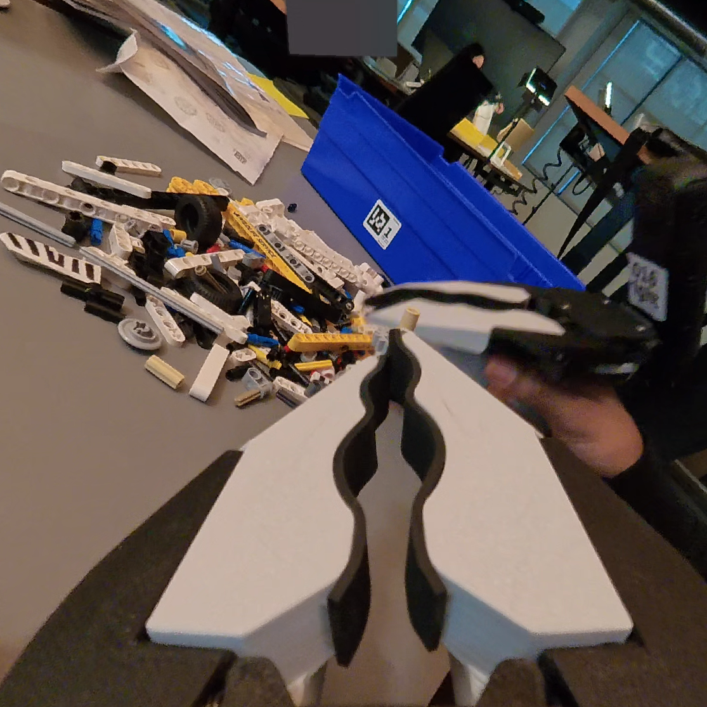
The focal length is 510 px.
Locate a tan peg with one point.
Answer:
(409, 319)

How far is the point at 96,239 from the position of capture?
27.2 cm

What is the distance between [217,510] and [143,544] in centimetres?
1.1

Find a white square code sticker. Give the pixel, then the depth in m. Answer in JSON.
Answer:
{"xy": [382, 224], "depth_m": 0.512}

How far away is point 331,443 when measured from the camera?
0.315 feet

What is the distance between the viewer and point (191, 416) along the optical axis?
0.736ft

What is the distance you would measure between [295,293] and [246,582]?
259mm

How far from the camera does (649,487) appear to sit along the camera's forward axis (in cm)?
30.7

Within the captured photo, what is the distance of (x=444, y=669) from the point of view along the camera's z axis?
0.197m

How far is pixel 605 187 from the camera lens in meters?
1.521

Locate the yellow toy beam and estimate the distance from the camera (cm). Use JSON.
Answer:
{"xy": [285, 267], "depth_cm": 34.4}

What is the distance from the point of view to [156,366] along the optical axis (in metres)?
0.226

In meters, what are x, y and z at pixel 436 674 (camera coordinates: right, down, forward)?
(0.034, 0.130, 0.193)

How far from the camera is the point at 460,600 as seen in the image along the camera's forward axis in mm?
65

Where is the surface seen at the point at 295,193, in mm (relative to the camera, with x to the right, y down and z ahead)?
(-54, -156, 531)
